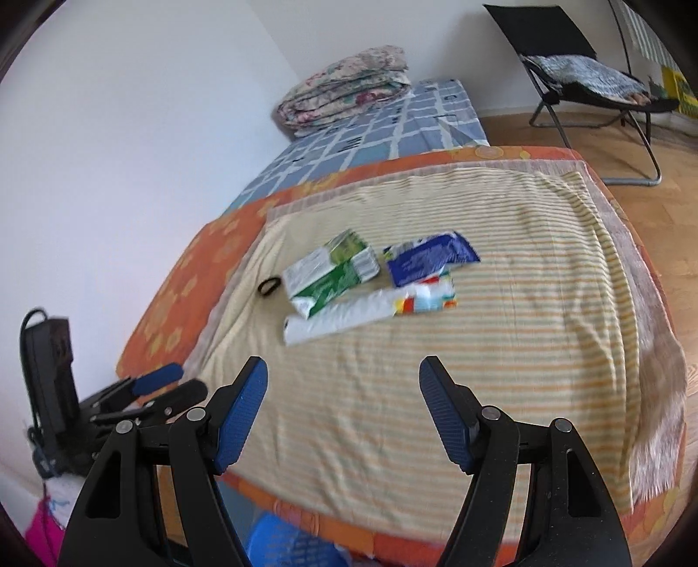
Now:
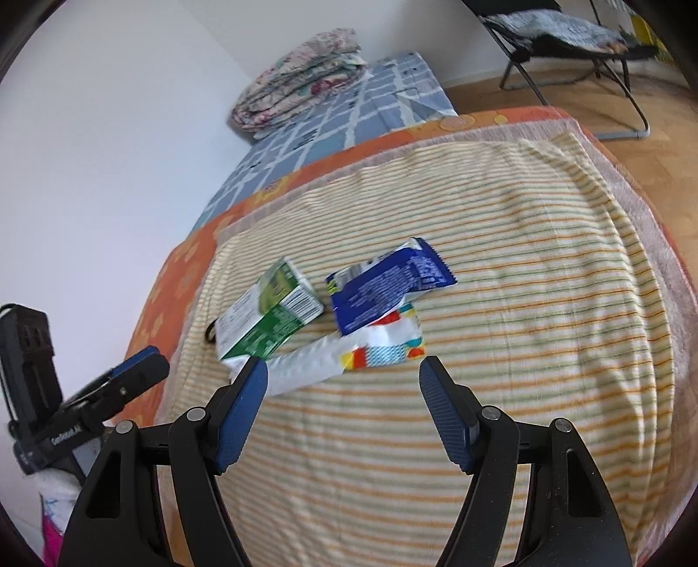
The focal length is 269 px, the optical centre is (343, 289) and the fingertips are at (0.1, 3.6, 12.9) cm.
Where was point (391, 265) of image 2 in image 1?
[436, 244]
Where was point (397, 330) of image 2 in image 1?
[437, 288]
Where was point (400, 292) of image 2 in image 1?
[442, 262]
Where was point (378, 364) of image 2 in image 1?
[421, 310]
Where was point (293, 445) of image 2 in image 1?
[345, 371]
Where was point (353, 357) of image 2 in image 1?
[403, 304]
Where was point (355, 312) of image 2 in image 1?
[407, 273]
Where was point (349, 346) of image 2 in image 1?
[402, 295]
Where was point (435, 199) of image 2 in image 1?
[467, 207]
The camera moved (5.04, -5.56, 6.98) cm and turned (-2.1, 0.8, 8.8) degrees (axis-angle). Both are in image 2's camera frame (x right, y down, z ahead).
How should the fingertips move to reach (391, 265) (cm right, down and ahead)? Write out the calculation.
In image 1: (436, 244)
Lens distortion: too large to triangulate
Depth by eye ~ 20.9 cm
Right of the camera = (x - centre x) * depth / focal length = (391 - 343) * 20.9 / 269 = 3.7 cm
Down from the camera = (y - centre y) * depth / focal length = (265 - 289) * 20.9 / 269 = -1.9 cm
Offset = (right, down, depth) - fingertips = (3.7, -1.9, 20.9) - (0.1, 3.6, 12.9) = (3.6, -5.5, 8.0) cm
Is that point where the fingertips would close? no
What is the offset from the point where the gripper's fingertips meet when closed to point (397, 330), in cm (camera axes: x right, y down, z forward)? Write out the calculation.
In image 1: (437, 288)
Lens distortion: small
Corrected for the turn = (437, 288) rotated by (2.1, -0.8, -8.8) degrees = (431, 264)
Parallax in y = 264 - 330 = -66 px
Pixels from centre = 264 - 289 = -25 px
Depth = (focal length * move down - pixels from centre * move ahead) / parallax = (269 * (-5.56) - (-25) * 6.98) / (-66) = (-1495.64 - (-174.5)) / (-66) = -1321.14 / (-66) = 20.0 cm
Right of the camera = (x - centre x) * depth / focal length = (397 - 343) * 20.0 / 269 = 4.0 cm
Down from the camera = (y - centre y) * depth / focal length = (330 - 289) * 20.0 / 269 = 3.0 cm
Offset = (right, down, depth) - fingertips = (4.0, 3.0, 20.0) - (0.1, 3.6, 12.9) = (3.9, -0.6, 7.1) cm
Is that point where the fingertips would close? no
